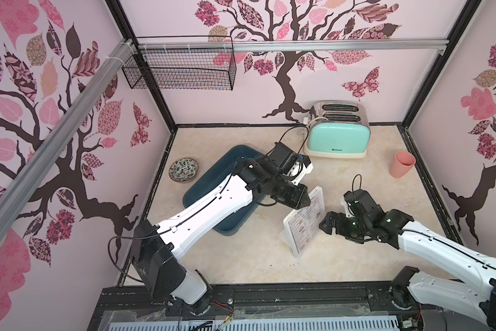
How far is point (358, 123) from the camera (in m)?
1.001
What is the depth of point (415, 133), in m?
1.239
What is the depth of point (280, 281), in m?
0.795
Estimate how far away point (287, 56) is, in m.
1.010
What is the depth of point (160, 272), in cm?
39.6
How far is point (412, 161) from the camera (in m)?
0.980
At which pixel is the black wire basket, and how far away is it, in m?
(172, 63), 0.963 m
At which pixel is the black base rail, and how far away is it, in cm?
(307, 302), 75.4 cm
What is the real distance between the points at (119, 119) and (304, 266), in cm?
81.6
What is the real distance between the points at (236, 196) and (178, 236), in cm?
12.2
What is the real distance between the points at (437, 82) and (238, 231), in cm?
101.8
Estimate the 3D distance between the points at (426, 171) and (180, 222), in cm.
108.1
